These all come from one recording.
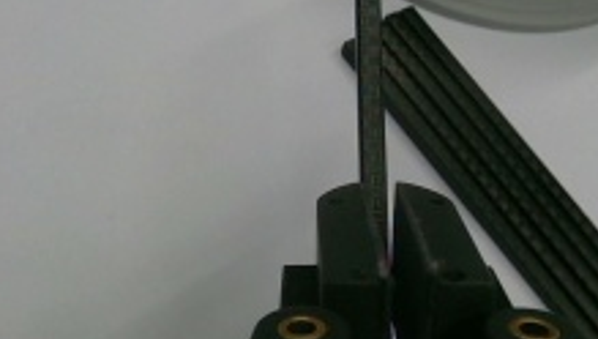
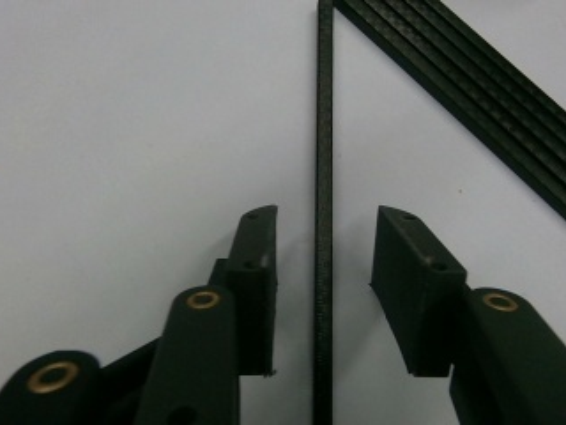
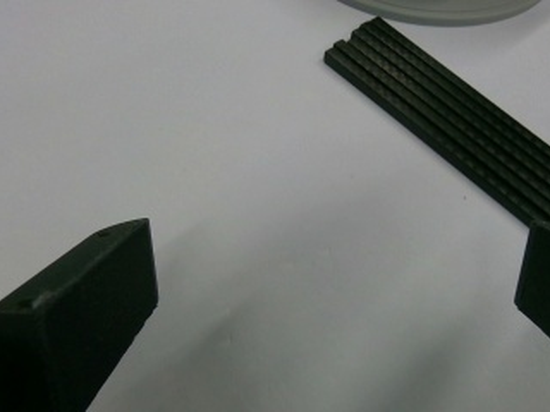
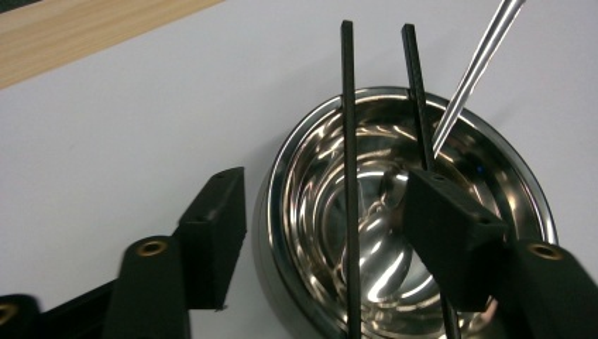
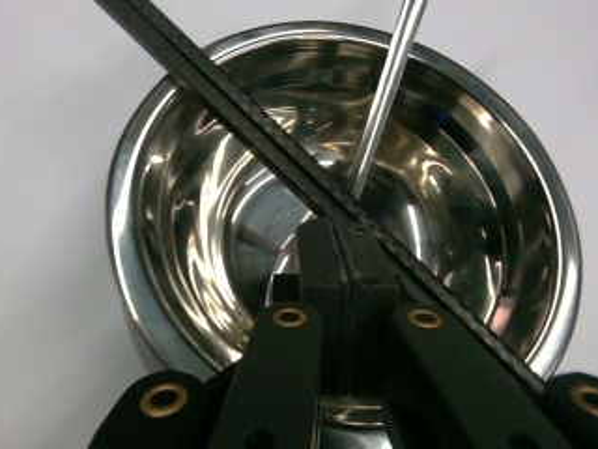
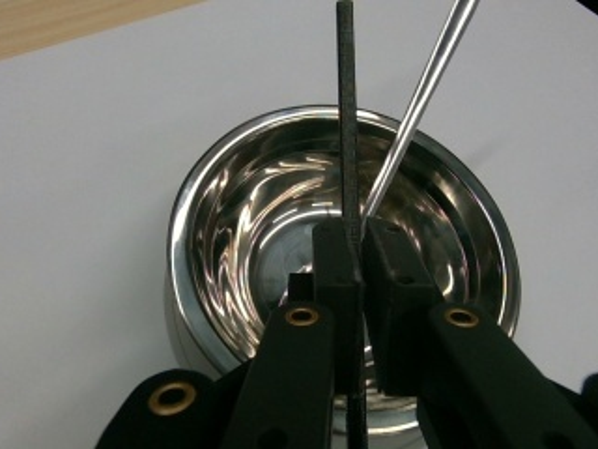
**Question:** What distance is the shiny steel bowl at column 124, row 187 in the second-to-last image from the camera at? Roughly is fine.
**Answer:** 4 in

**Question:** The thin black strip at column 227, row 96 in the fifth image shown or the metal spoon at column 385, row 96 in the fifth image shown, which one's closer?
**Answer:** the thin black strip

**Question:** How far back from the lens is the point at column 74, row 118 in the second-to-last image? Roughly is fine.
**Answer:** 7 in

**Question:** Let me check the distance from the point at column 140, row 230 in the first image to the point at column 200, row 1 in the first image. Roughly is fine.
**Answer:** 3 in

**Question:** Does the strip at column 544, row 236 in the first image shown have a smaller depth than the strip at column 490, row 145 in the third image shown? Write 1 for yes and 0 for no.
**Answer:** 0

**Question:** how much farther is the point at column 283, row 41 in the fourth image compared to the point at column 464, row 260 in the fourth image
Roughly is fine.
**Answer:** 7 in

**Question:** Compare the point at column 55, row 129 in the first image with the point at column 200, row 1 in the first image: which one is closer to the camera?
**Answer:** the point at column 55, row 129 in the first image

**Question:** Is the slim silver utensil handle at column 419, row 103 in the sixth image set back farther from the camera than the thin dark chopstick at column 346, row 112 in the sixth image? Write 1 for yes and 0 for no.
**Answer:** 1

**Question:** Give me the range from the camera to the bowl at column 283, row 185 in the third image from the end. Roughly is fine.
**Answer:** 5 in

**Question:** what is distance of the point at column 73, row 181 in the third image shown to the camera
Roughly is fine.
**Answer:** 6 in

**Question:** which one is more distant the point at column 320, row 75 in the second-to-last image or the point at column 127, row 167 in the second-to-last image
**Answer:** the point at column 320, row 75 in the second-to-last image

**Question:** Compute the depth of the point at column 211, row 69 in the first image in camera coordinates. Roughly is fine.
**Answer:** 8 in

